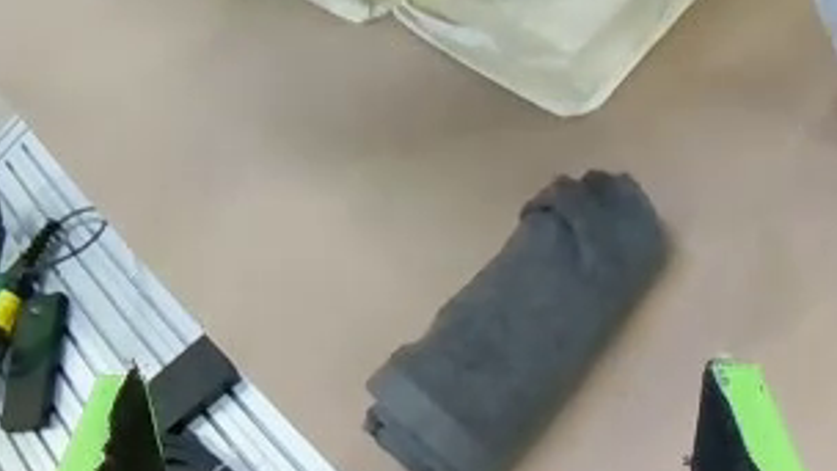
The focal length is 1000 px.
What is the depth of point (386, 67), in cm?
79.1
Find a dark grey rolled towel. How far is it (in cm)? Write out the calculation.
Pixel: (518, 334)
Opposite edges: (402, 467), (646, 194)
Size in pixels = sqrt((646 - 402)^2 + (467 - 194)^2) = 366 px
True size ≈ 20.9 cm
Depth = focal length * true size / size in pixels = 1000 * 20.9 / 366 = 57.1 cm
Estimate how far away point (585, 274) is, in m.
0.547
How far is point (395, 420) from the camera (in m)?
0.529
